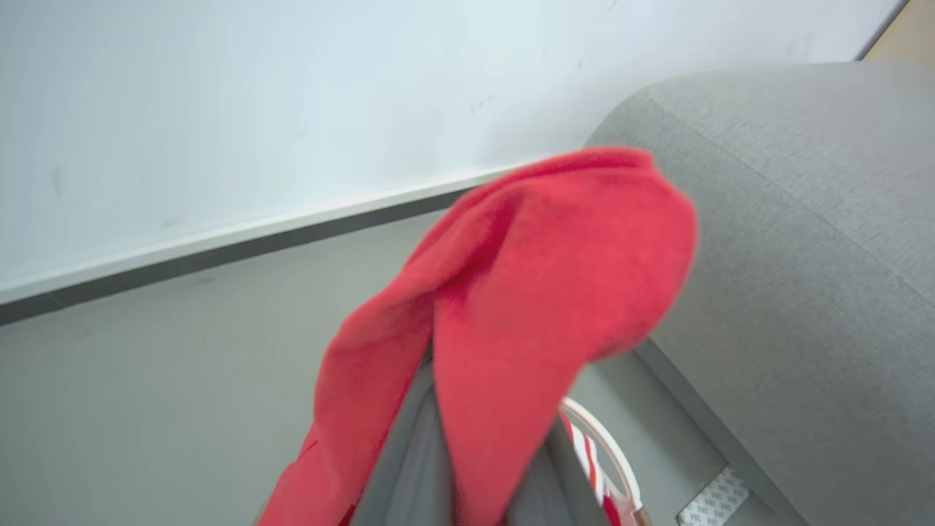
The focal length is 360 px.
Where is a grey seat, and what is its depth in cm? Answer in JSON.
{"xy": [790, 349], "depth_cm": 31.3}
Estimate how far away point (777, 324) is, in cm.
31.8
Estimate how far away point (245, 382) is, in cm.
45.8
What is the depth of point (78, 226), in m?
0.428
